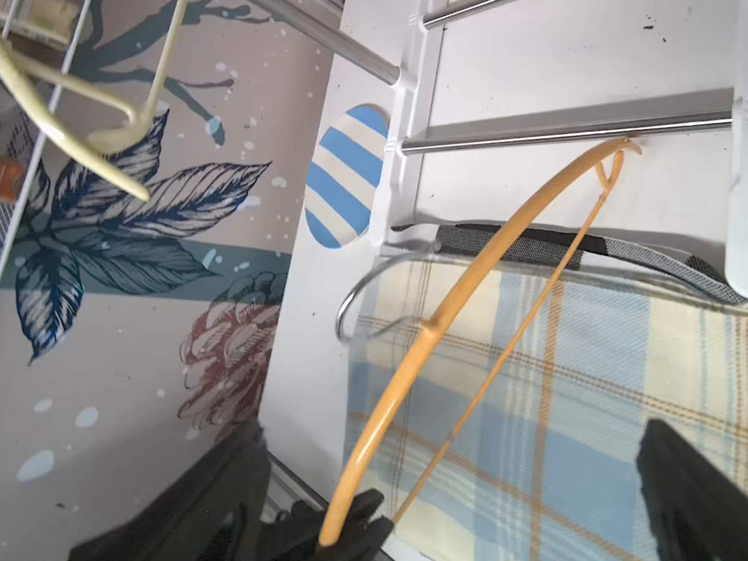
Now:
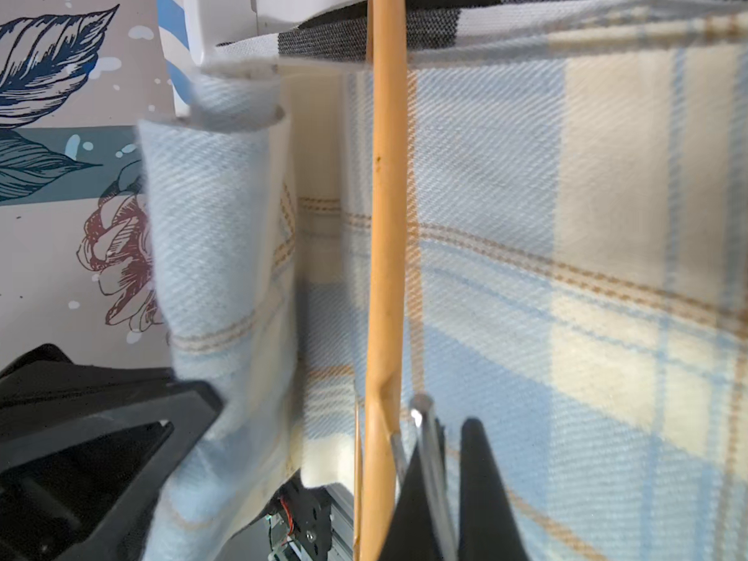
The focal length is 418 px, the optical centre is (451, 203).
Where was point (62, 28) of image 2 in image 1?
[233, 172]
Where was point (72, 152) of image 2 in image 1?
[207, 262]
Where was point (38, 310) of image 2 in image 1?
[135, 391]
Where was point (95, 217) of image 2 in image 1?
[203, 318]
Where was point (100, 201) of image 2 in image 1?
[211, 304]
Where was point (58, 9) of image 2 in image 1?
[235, 160]
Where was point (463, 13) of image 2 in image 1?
[584, 253]
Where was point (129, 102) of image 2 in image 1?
[255, 230]
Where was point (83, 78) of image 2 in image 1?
[233, 208]
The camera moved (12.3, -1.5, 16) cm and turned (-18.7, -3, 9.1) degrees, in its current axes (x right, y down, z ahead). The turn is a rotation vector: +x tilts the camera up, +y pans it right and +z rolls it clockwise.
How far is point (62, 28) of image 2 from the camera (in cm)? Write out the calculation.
Same point in image 1: (233, 172)
Lens distortion: small, but non-square pixels can throw off triangulation
Depth by eye ≈ 49.8 cm
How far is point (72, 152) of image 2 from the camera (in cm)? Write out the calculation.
Same point in image 1: (207, 262)
Lens distortion: small
With the camera's turn undone = (207, 262) rotated by (18.7, 3, -9.1) degrees = (238, 160)
Disparity in x = 238 - 72 = 166 px
Pixels from centre = 238 - 451 = -213 px
Depth = (focal length · move right - pixels from centre · move ahead) / disparity = (418 · 12.3 - (-213) · 16) / 166 = (5141.4 - (-3408)) / 166 = 8549.4 / 166 = 51.5 cm
